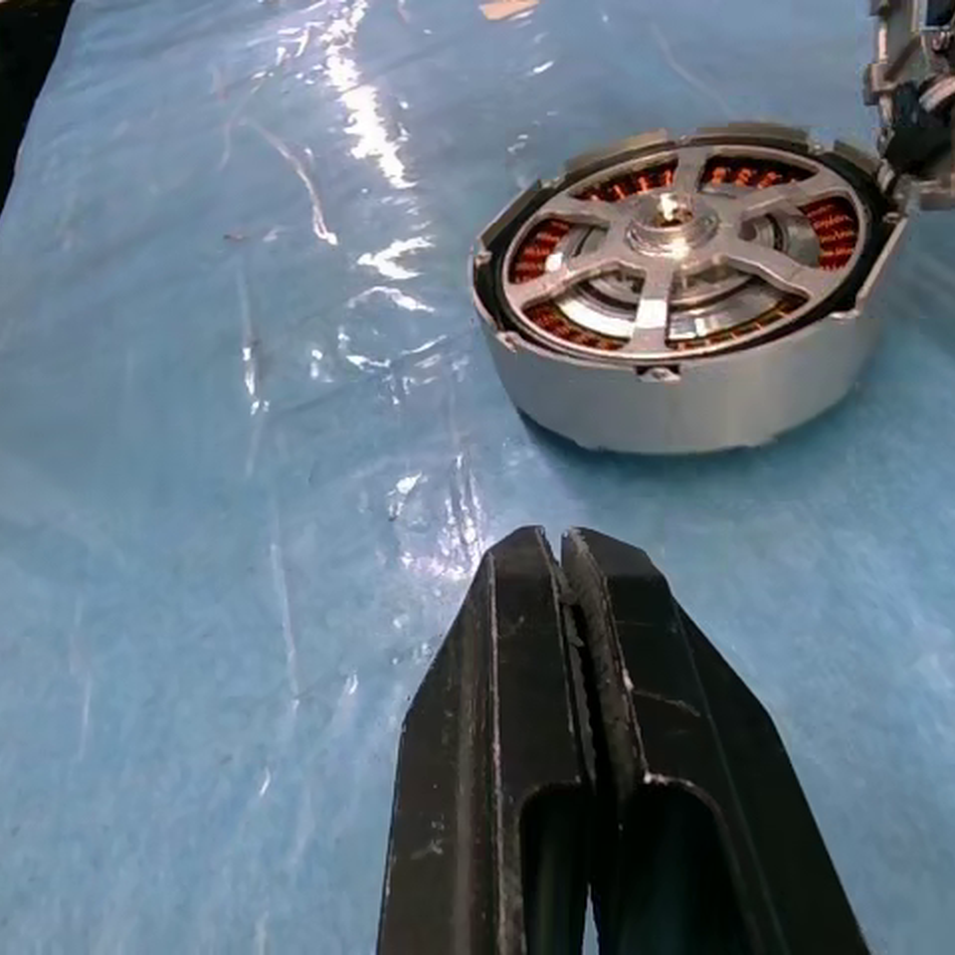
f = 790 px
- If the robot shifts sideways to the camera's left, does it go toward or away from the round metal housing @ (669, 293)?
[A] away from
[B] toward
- A
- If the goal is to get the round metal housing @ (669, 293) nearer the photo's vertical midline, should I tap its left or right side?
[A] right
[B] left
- A
